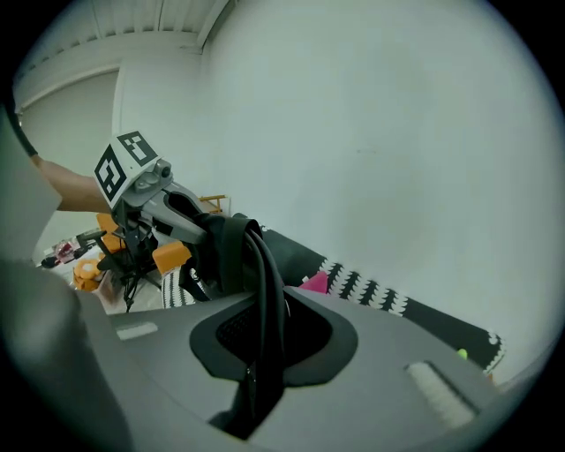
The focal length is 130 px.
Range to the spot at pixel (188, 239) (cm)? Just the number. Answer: 16.4
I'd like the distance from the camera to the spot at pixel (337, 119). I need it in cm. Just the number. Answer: 30.5
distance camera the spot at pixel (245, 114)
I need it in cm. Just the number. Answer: 60.5
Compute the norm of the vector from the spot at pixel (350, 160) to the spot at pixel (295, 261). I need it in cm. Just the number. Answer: 40.5
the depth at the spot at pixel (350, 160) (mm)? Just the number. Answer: 322
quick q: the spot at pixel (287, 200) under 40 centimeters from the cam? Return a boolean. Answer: False
